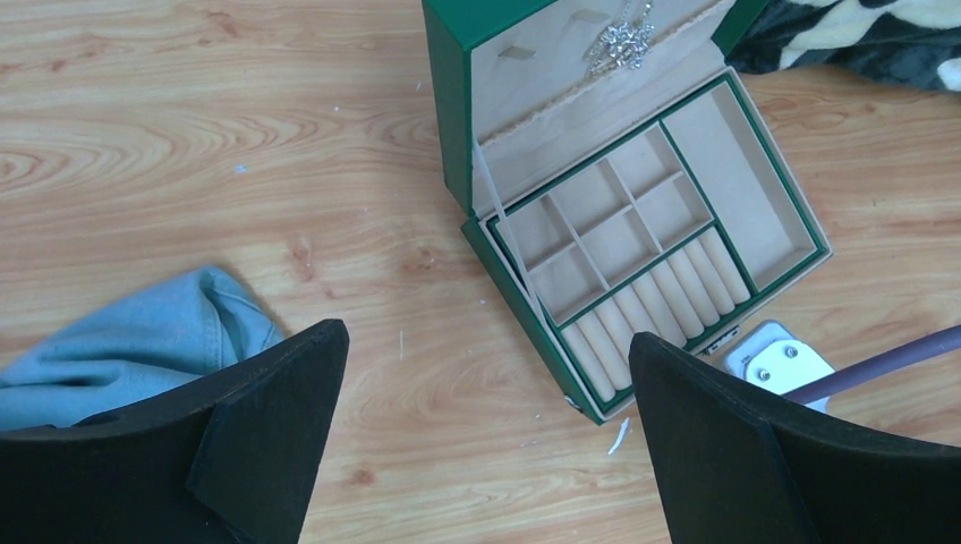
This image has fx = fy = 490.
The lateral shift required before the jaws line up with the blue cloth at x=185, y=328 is eight inches left.
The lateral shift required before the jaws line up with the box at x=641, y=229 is four inches right.
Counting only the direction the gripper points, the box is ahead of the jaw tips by seven inches.
